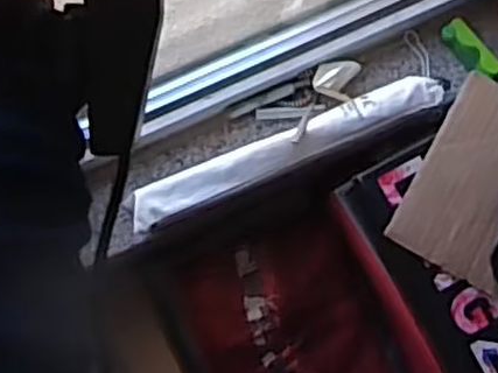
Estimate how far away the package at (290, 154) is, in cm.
83.4
